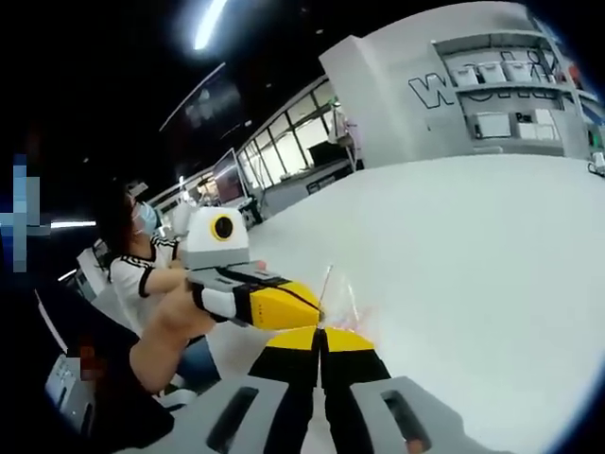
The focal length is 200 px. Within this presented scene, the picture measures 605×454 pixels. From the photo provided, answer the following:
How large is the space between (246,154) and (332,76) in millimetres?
3992

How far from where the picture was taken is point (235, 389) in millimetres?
49

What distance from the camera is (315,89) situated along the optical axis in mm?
3205

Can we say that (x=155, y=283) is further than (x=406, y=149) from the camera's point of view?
No

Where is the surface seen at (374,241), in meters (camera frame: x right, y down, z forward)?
(0.121, 0.011, 0.387)

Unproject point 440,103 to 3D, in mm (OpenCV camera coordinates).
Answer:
(1482, -1549, 1592)

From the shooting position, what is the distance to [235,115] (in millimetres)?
651

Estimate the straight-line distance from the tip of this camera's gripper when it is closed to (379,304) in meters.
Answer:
0.134

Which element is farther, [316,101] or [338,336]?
[316,101]

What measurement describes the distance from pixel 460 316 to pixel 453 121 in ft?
8.224

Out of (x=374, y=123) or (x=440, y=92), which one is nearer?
(x=440, y=92)

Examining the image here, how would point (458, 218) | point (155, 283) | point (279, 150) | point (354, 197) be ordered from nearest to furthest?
1. point (458, 218)
2. point (155, 283)
3. point (354, 197)
4. point (279, 150)

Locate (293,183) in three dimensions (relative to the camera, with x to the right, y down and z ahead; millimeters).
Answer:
(-285, -716, 2675)

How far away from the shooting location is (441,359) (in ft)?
0.425

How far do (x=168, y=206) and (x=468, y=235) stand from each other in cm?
624.3

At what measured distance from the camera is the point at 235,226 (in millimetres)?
200

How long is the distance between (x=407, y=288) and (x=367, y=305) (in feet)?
0.194

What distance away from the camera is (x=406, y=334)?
17.7 centimetres

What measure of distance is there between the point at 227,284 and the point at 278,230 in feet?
1.888

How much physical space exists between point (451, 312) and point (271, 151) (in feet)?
17.812

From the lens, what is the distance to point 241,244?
8.09 inches

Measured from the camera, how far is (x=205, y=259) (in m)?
0.179

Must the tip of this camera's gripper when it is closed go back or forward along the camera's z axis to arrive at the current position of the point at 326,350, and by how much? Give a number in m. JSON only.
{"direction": "back", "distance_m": 0.043}

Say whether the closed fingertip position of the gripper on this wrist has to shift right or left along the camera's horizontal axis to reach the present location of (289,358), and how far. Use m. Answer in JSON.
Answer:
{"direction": "left", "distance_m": 0.022}

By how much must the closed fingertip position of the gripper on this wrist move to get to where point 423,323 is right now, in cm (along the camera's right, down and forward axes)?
(10.7, 4.0, 4.9)

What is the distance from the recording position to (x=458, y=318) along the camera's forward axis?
159 mm

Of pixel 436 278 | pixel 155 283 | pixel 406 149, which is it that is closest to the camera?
pixel 436 278
